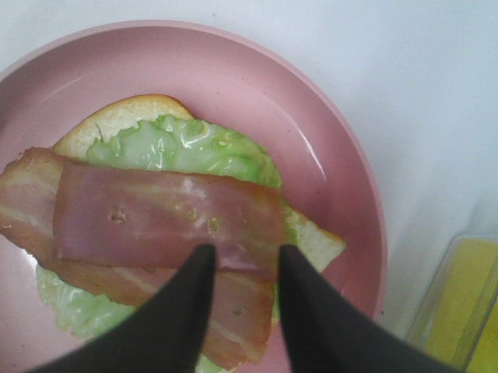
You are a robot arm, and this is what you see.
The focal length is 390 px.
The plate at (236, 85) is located 4.5 inches from the end effector's fingertips.
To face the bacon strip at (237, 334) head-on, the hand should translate 0.2 inches to the left and 2.2 inches down.
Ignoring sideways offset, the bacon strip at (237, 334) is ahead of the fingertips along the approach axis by 1.4 inches.
